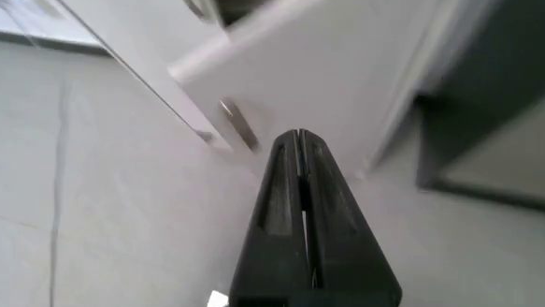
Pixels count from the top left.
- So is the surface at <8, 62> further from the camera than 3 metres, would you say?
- Nope.
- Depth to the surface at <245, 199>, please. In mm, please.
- That's 1119 millimetres.
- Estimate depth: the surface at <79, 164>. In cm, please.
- Its depth is about 128.1 centimetres.
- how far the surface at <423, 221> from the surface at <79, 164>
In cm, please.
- Estimated: 134.4 centimetres.
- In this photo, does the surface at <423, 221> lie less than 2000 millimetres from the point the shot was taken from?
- Yep.
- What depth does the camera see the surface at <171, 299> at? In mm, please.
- Maybe 1074 millimetres.
